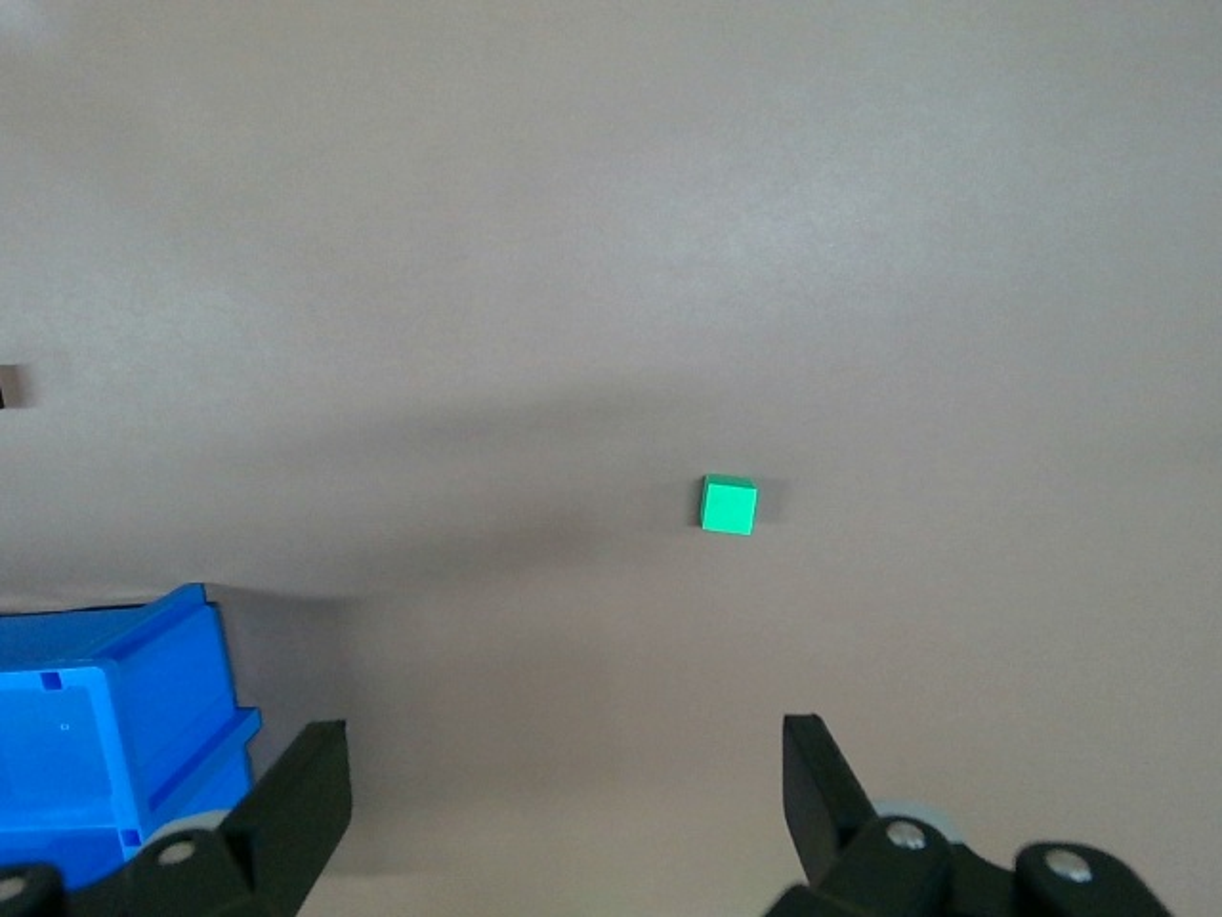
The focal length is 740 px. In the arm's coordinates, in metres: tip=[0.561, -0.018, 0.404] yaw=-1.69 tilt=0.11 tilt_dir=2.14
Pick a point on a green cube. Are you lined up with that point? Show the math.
Green cube: at (728, 507)
Spot straight below the gripper: (643, 440)
Offset right in the picture ≈ 0.064 m
Offset up in the picture ≈ -0.047 m
Picture right, in the arm's axes = (cos(yaw), sin(yaw)) = (cos(-1.69), sin(-1.69)) = (-0.119, -0.993)
Picture up, in the arm's axes = (-sin(yaw), cos(yaw)) = (0.993, -0.119)
Move = offset right * picture right + offset up * picture up = 0.064 * (-0.119, -0.993) + (-0.047) * (0.993, -0.119) = (-0.054, -0.058) m
Target = tip + move = (0.561, -0.018) + (-0.054, -0.058) = (0.507, -0.076) m
Length of the move = sqrt((-0.054)^2 + (-0.058)^2) = 0.079 m
Lined up (within 0.02 m)? 0.079 >= 0.02, so no
